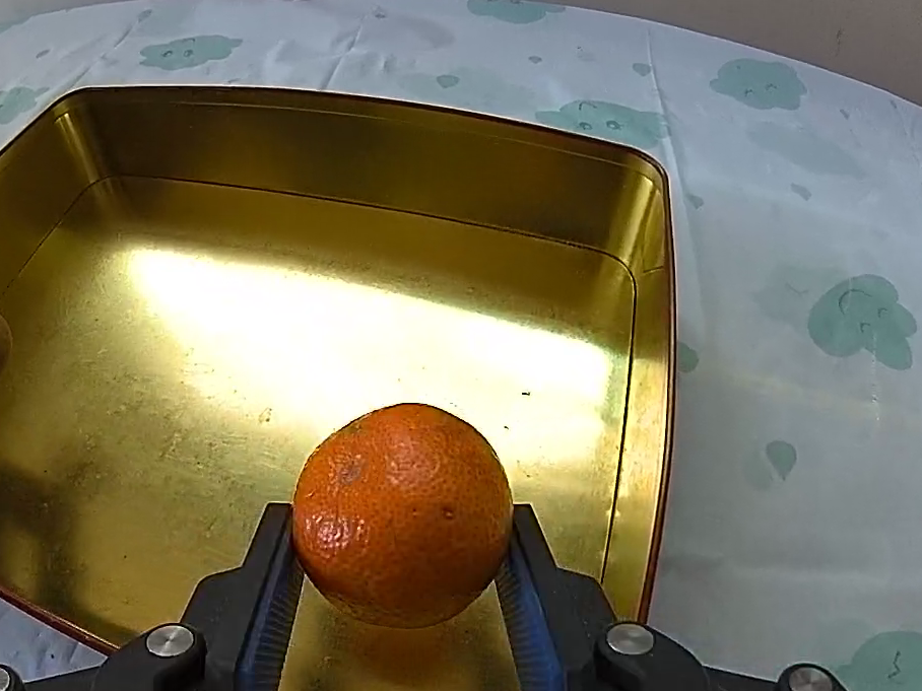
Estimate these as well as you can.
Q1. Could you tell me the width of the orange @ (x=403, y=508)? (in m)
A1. approximately 0.04 meters

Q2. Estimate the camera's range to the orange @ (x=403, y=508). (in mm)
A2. approximately 96 millimeters

